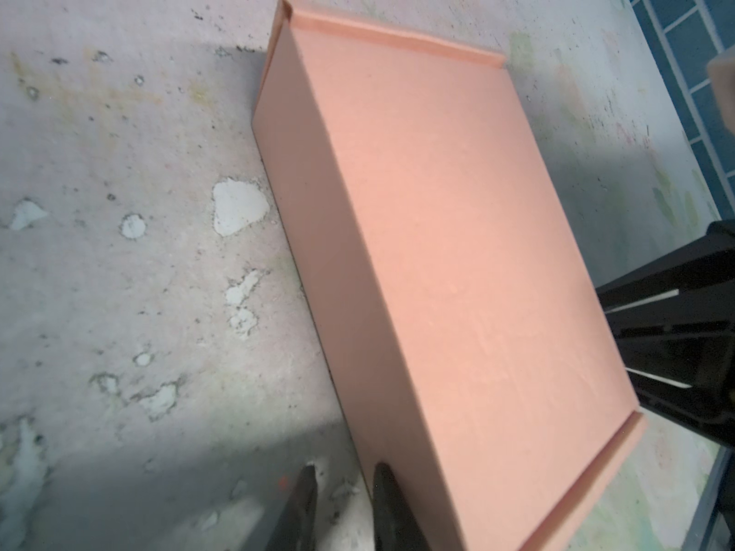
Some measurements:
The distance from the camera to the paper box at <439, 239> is 9.9 centimeters.
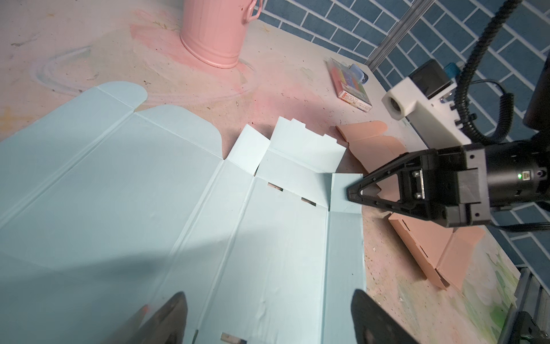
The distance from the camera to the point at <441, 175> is 18.8 centimeters.
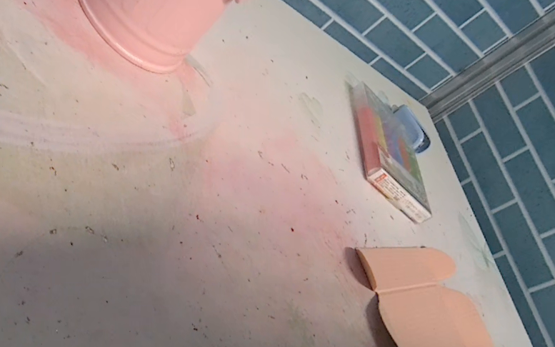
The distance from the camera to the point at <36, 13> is 28.3 centimeters.
